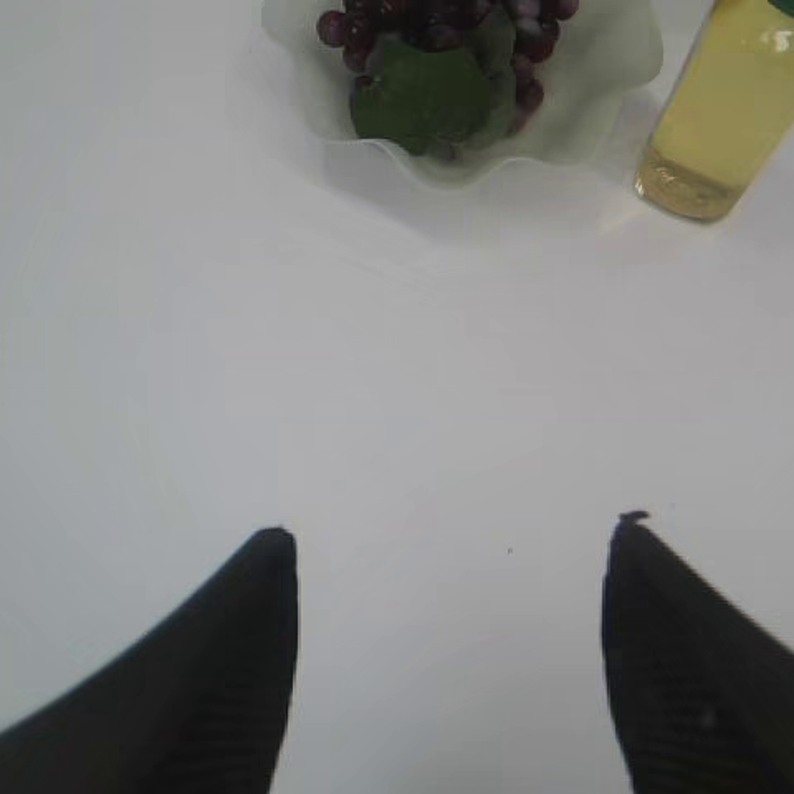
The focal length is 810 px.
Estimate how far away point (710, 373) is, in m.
0.43
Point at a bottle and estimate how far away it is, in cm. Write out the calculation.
Position in the image: (745, 101)
Endpoints: (682, 68), (793, 123)
Size in pixels = √((793 - 682)² + (123 - 68)²) = 124 px
Physical size ≈ 5.7 cm
Distance = focal length · physical size / size in pixels = 810 · 5.7 / 124 = 37.2 cm
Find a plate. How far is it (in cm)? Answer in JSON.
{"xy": [602, 101], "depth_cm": 44.3}
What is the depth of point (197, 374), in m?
0.42
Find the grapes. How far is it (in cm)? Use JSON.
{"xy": [447, 27], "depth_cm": 41.9}
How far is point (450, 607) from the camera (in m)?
0.39
